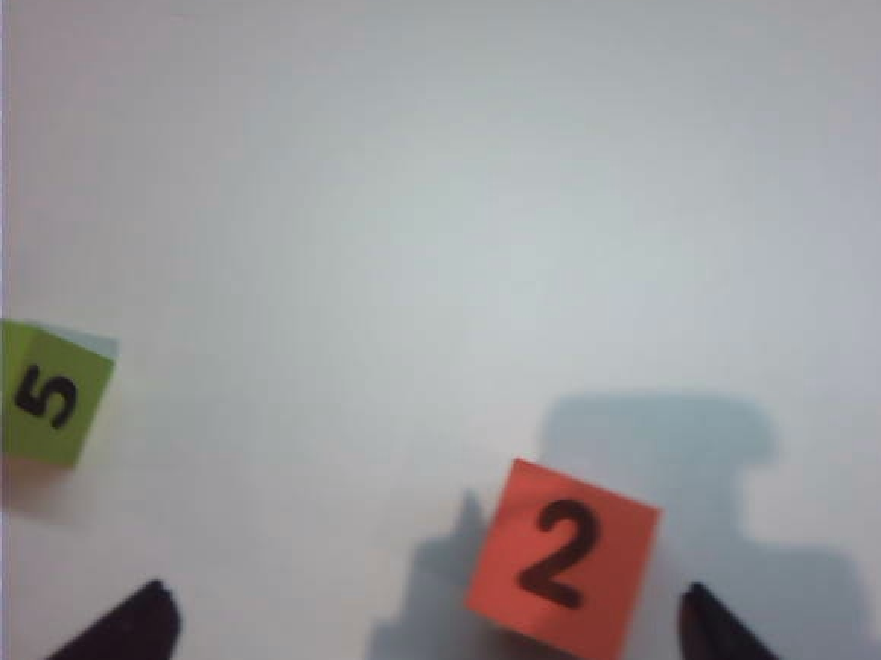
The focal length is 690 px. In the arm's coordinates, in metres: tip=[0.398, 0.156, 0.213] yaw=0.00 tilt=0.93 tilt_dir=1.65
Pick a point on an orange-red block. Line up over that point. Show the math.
Orange-red block: at (563, 558)
Spot straight below the gripper: (514, 611)
Error right in the image ≈ 0.015 m
Error up in the image ≈ 0.016 m
Image right, in the arm's axes = (cos(yaw), sin(yaw)) = (cos(0.00), sin(0.00)) = (1.000, 0.000)
Image up, in the arm's axes = (-sin(yaw), cos(yaw)) = (0.000, 1.000)
Move = error right · image right + error up · image up = 0.015 · (1.000, 0.000) + 0.016 · (0.000, 1.000) = (0.015, 0.016) m
New position = tip + move = (0.398, 0.156) + (0.015, 0.016) = (0.413, 0.172) m
Length of the move = √(0.015² + 0.016²) = 0.022 m
Already lined up (within 0.02 m)? 0.022 ≥ 0.02, so no
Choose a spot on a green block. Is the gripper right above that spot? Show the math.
Green block: at (54, 393)
Spot straight below the gripper: (514, 611)
Error right in the image ≈ -0.197 m
Error up in the image ≈ 0.081 m
Image right, in the arm's axes = (cos(yaw), sin(yaw)) = (cos(0.00), sin(0.00)) = (1.000, 0.000)
Image up, in the arm's axes = (-sin(yaw), cos(yaw)) = (0.000, 1.000)
Move = error right · image right + error up · image up = -0.197 · (1.000, 0.000) + 0.081 · (0.000, 1.000) = (-0.197, 0.081) m
New position = tip + move = (0.398, 0.156) + (-0.197, 0.081) = (0.201, 0.237) m
Length of the move = √((-0.197)² + 0.081²) = 0.213 m
Lined up (within 0.02 m)? 0.213 ≥ 0.02, so no
